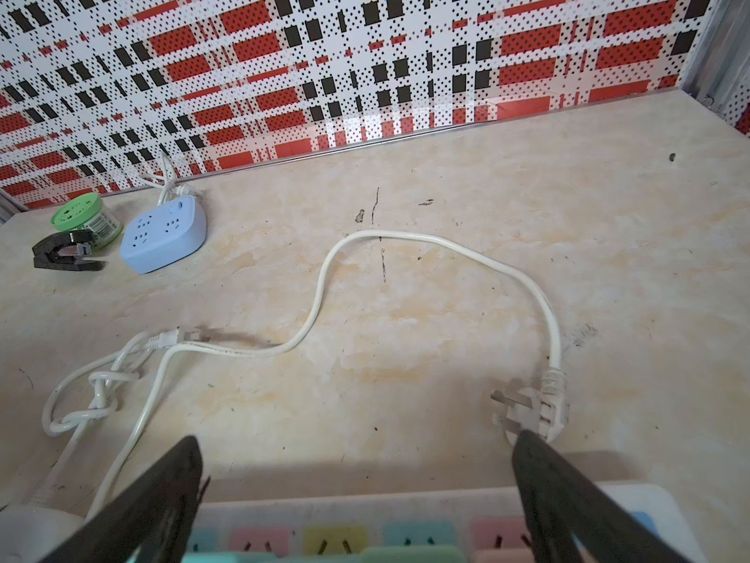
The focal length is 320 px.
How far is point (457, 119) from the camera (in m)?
0.479
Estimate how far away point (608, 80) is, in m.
0.414
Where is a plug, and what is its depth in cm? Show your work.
Location: (536, 409)
Edges: (506, 408), (568, 403)
Span in pixels = sqrt((568 - 506)^2 + (408 - 403)^2) = 62 px
Actual span ≈ 3.6 cm
Depth = focal length * actual span / span in pixels = 320 * 3.6 / 62 = 18.6 cm
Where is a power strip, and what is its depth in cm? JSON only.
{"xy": [167, 231], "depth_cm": 38.9}
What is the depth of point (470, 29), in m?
0.406
